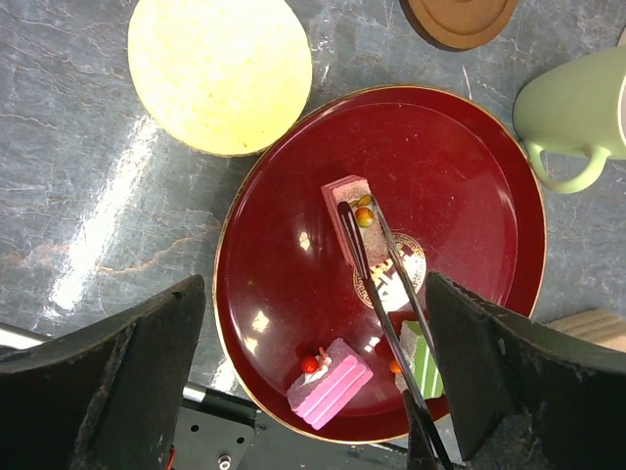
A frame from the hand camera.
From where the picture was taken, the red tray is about 30.7 centimetres away.
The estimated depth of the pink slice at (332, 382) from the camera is 30.5 centimetres.
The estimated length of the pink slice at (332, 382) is 6.6 centimetres.
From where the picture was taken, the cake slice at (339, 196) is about 27.2 centimetres away.
